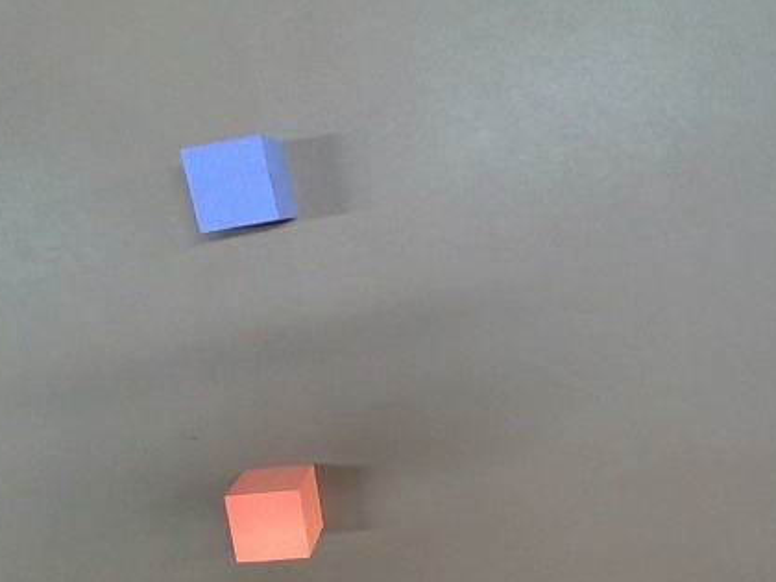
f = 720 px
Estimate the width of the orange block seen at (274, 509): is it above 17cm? no
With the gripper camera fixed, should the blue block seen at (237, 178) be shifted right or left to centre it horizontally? right
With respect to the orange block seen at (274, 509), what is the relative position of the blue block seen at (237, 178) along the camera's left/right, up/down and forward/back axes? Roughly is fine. left by 1cm, up by 25cm, back by 7cm
